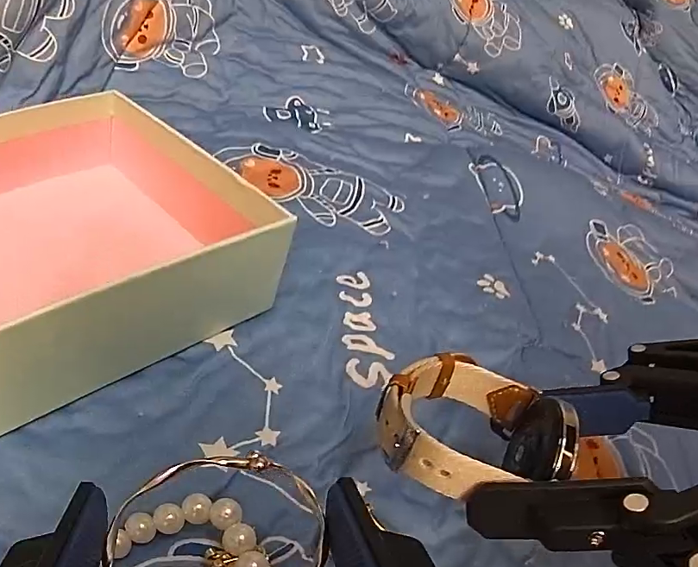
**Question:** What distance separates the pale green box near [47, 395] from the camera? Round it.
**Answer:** Roughly 15 centimeters.

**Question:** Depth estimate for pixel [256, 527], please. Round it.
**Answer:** Roughly 15 centimeters.

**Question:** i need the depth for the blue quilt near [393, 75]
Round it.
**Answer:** Roughly 51 centimeters.

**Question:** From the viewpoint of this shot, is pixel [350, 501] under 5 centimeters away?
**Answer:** No.

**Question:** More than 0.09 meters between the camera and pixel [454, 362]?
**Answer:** Yes.

